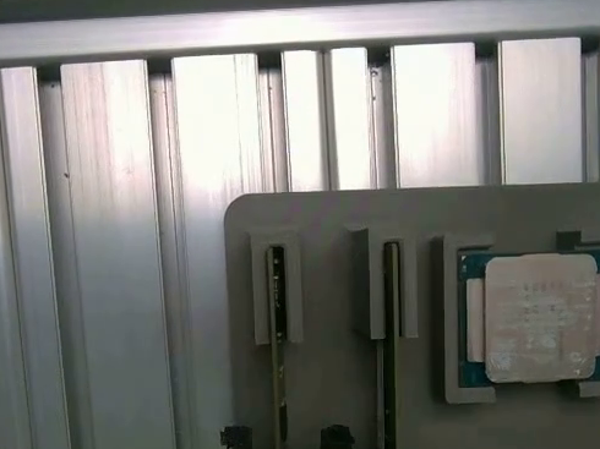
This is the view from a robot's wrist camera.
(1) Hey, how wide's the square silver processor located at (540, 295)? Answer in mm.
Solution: Around 38 mm
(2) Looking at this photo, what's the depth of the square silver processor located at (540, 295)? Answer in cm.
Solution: Around 16.0 cm
